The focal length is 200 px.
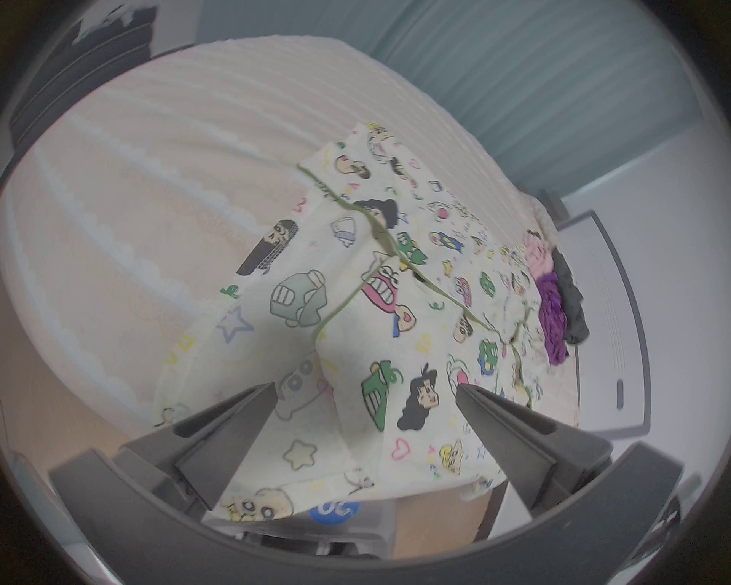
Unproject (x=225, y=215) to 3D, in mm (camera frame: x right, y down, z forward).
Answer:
(-110, -61, 130)

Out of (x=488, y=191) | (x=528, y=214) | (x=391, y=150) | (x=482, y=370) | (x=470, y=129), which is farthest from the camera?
(x=470, y=129)

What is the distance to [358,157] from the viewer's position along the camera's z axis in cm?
23.0

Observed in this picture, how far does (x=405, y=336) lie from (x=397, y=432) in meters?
0.08

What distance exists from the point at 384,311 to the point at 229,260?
0.426 ft

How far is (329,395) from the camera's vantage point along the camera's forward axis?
0.411 ft

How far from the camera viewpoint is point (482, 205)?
1.439 ft

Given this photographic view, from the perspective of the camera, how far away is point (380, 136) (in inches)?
10.75

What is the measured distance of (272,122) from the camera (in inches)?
7.20

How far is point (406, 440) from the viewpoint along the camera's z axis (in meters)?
0.15

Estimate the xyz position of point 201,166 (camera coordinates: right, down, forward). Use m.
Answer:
(-0.148, -0.114, 0.127)

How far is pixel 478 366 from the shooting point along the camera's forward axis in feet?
0.74

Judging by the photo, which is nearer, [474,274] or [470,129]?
[474,274]

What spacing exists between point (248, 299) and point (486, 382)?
0.29 metres

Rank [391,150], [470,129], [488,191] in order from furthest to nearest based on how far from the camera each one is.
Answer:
[470,129] → [488,191] → [391,150]

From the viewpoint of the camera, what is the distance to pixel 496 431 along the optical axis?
0.06 meters

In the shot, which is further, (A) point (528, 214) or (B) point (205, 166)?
(A) point (528, 214)

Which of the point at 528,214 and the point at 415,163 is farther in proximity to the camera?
the point at 528,214

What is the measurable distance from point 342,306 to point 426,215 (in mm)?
193

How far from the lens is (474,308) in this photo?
0.26m

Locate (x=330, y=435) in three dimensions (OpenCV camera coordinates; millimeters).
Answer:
(-24, 97, 116)

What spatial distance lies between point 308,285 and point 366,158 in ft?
0.68

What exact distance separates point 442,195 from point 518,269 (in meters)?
0.28
